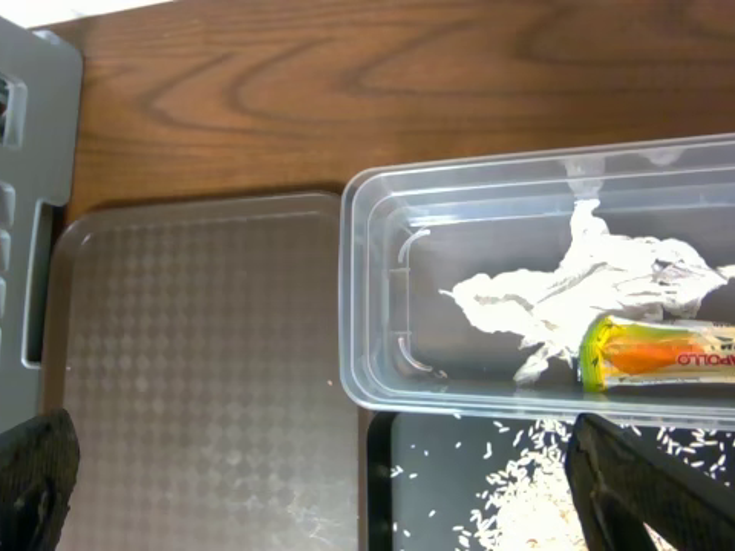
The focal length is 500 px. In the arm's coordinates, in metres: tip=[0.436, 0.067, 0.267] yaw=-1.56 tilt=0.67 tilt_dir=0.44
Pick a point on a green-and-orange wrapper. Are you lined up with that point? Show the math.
Green-and-orange wrapper: pixel (637, 352)
Spot straight below the gripper: (421, 394)
Error right in the picture ≈ 0.117 m
Error up in the picture ≈ 0.022 m
Picture right, in the arm's axes = (cos(yaw), sin(yaw)) = (cos(-1.56), sin(-1.56)) = (0.011, -1.000)
Picture up, in the arm's axes = (-sin(yaw), cos(yaw)) = (1.000, 0.011)
Move = error right × picture right + error up × picture up = 0.117 × (0.011, -1.000) + 0.022 × (1.000, 0.011) = (0.023, -0.117) m
Target = tip + move = (0.436, 0.067) + (0.023, -0.117) = (0.459, -0.050) m
Distance to move = √(0.023² + (-0.117)²) = 0.119 m
Lined up (within 0.02 m)? 0.119 ≥ 0.02, so no
